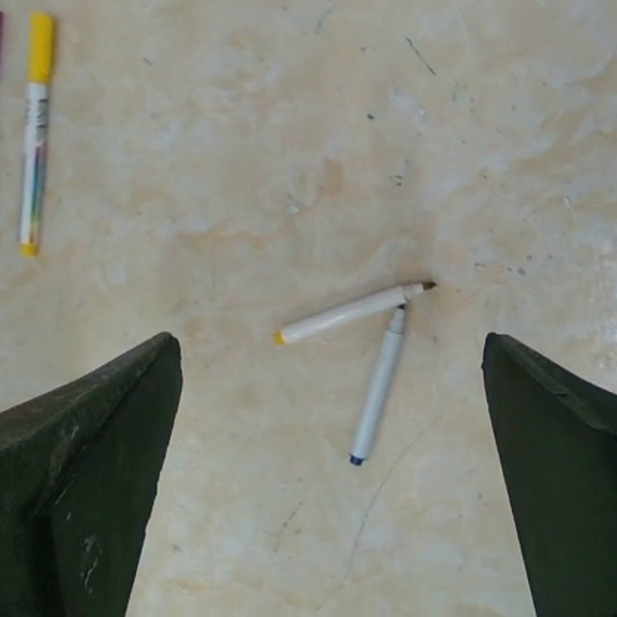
If I push the yellow cap @ [42, 24] from its left side, will it move toward the centre or away from the centre of the photo? Answer: toward the centre
Would a gripper entering from the right border of the photo reach the yellow cap @ [42, 24] sooner than one entering from the left border? Answer: no
